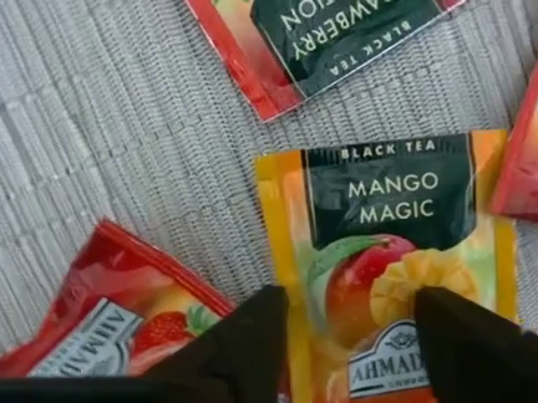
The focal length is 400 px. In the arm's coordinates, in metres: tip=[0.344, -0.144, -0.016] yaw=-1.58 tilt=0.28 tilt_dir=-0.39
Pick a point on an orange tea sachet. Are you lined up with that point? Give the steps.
Orange tea sachet: at (382, 229)
Going straight down, the gripper lands at: (351, 295)
Gap right in the picture ≈ 0.006 m
Gap up in the picture ≈ 0.019 m
Picture right, in the arm's axes = (cos(yaw), sin(yaw)) = (cos(-1.58), sin(-1.58)) = (-0.009, -1.000)
Picture up, in the arm's axes = (-sin(yaw), cos(yaw)) = (1.000, -0.009)
Move = gap right × picture right + gap up × picture up = 0.006 × (-0.009, -1.000) + 0.019 × (1.000, -0.009) = (0.019, -0.006) m
Goal = tip + move = (0.344, -0.144) + (0.019, -0.006) = (0.363, -0.150) m
Length of the move = √(0.019² + (-0.006)²) = 0.01992 m
Lined up (within 0.02 m)? 0.01992 < 0.02, so yes
